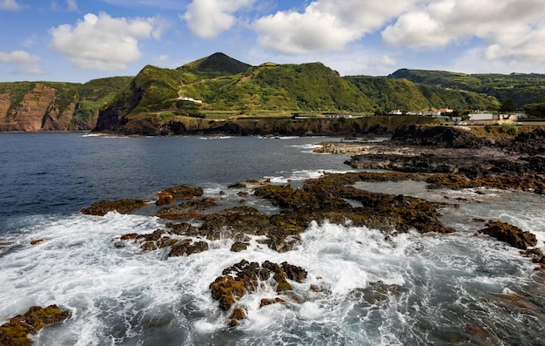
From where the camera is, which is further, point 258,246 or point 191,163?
point 191,163

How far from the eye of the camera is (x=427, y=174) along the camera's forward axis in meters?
56.9

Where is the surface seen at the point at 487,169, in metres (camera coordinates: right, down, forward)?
(38.23, -0.62, 55.84)

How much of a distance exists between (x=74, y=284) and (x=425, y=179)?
50.7 m

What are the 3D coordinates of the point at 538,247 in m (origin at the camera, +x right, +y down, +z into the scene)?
(22.76, 6.33, 26.83)

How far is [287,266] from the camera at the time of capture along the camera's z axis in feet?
75.1

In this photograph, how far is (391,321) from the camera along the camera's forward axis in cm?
1766

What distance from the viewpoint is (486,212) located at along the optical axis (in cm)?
3566

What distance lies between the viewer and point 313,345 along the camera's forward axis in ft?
52.6

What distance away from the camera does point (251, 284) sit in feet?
69.2

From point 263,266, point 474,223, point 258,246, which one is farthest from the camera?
point 474,223

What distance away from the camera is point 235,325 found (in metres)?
17.5

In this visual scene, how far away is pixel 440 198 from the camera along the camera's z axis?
1646 inches

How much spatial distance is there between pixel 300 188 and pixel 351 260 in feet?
75.4

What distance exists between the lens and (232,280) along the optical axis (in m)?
21.2

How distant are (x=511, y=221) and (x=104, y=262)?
38919 mm

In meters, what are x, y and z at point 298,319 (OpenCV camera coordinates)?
(1.48, 8.45, 18.11)

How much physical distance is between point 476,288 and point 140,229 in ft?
95.5

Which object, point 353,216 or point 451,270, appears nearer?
point 451,270

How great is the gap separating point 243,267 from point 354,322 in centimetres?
883

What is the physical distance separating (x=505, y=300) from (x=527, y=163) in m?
52.2

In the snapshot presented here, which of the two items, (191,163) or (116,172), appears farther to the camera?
(191,163)

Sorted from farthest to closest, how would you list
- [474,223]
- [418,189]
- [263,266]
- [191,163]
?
[191,163] → [418,189] → [474,223] → [263,266]
